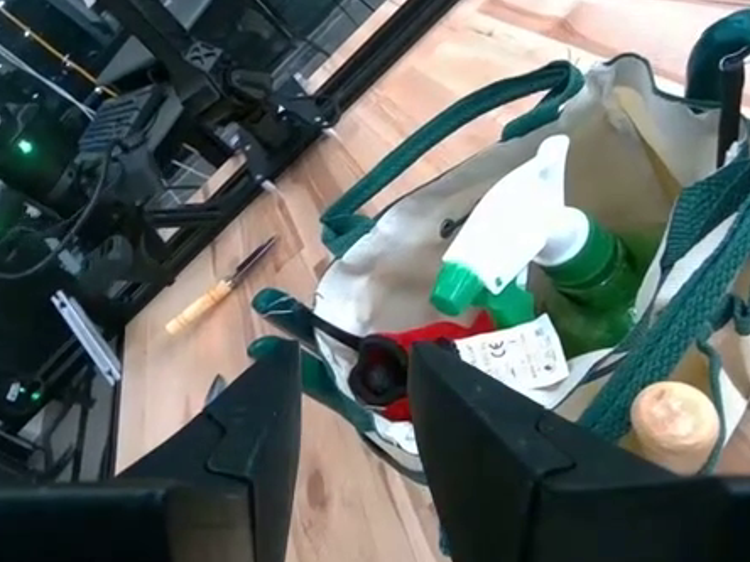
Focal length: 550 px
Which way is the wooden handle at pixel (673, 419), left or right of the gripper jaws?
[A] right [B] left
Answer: A
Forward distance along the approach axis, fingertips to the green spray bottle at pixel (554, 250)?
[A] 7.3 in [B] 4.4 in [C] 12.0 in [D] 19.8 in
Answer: B
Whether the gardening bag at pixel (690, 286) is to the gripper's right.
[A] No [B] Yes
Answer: B
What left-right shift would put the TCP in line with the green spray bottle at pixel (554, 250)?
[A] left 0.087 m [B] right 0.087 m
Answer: B
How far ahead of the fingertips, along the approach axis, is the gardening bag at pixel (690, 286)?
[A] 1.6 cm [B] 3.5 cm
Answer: B
